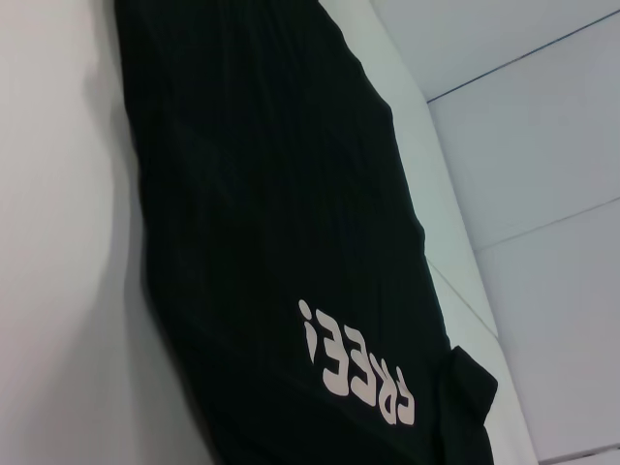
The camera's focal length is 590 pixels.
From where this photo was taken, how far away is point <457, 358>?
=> 60.0 cm
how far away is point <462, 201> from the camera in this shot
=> 119.1 cm
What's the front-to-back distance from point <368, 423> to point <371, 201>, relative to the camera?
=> 20.7 cm
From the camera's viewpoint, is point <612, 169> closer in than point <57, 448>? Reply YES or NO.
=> NO
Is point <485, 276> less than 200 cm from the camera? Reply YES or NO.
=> YES
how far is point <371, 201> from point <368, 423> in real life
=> 26.3 cm
